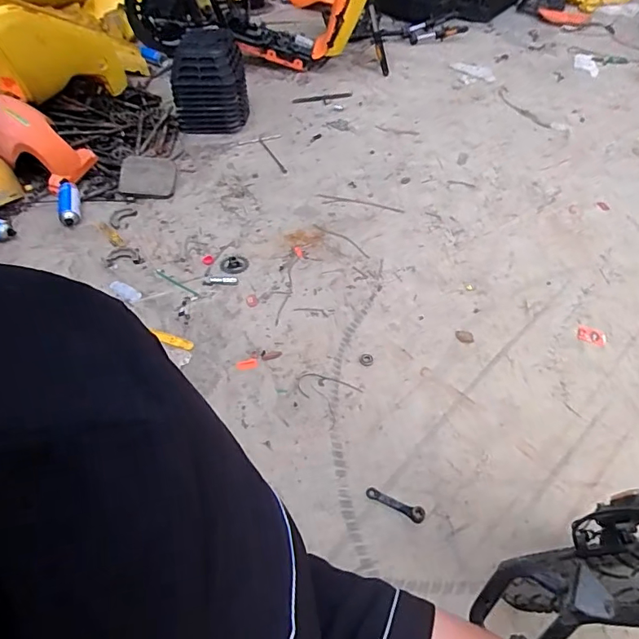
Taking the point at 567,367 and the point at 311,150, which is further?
the point at 311,150

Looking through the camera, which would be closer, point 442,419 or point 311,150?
point 442,419

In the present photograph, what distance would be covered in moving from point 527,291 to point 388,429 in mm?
638

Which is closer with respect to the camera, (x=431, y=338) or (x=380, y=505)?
(x=380, y=505)

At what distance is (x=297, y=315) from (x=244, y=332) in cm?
15.6

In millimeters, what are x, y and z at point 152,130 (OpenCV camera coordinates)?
(-646, -728, 1835)

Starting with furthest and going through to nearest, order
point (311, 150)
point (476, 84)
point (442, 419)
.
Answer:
point (476, 84)
point (311, 150)
point (442, 419)

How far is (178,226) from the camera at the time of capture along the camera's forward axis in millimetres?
1545

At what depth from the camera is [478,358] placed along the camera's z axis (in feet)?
4.066

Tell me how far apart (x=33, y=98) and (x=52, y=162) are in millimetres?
290

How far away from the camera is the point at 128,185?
1.598 metres

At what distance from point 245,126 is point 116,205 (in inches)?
26.30

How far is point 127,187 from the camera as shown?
160.1 centimetres

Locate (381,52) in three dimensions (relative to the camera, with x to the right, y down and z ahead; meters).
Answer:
(0.310, -1.327, 2.364)

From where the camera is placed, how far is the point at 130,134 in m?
1.790

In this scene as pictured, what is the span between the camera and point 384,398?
1.156 meters

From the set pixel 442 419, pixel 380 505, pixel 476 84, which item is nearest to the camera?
pixel 380 505

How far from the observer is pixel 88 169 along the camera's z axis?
5.287ft

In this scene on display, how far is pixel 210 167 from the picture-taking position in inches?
69.29

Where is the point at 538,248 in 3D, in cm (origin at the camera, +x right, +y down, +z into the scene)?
(70.8, -23.1, 153.8)

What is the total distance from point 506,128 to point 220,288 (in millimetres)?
1458

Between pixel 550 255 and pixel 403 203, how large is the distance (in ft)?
1.672

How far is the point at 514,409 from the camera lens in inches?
45.07
